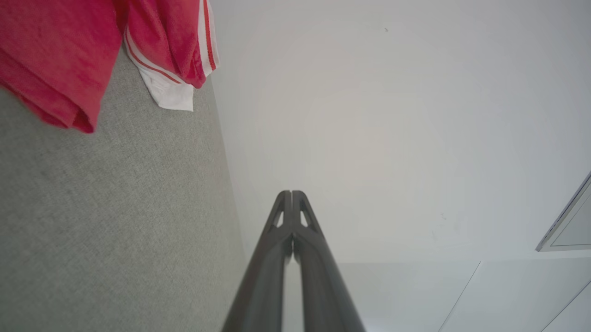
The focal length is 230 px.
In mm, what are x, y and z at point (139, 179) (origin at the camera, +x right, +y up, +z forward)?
(-124, -16, 177)

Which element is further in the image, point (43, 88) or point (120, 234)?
point (120, 234)

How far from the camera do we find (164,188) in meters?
0.206

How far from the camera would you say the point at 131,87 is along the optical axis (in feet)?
0.563

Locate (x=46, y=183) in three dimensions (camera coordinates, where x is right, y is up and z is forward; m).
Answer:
(-0.132, -0.014, 0.114)

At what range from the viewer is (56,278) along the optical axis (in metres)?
0.117

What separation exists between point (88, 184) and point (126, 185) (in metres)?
0.028

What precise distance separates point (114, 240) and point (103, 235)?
1.0cm

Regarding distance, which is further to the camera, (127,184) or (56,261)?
(127,184)

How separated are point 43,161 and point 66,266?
0.062m

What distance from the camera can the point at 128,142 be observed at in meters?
0.168

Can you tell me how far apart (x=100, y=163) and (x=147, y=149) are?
43 millimetres

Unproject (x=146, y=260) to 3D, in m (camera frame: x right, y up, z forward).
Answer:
(-0.122, -0.084, 0.182)

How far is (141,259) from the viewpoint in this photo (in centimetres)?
17.6

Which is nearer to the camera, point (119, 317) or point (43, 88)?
point (43, 88)

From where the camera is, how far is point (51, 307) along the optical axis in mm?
114

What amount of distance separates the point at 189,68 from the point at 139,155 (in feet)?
0.263

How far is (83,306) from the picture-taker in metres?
0.131

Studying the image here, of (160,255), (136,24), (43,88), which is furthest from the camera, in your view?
(160,255)

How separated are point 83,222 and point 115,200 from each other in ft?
0.078

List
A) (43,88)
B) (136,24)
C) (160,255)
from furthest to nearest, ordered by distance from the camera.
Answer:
1. (160,255)
2. (136,24)
3. (43,88)

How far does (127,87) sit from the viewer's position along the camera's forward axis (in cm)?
16.7

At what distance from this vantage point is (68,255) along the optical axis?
124 millimetres
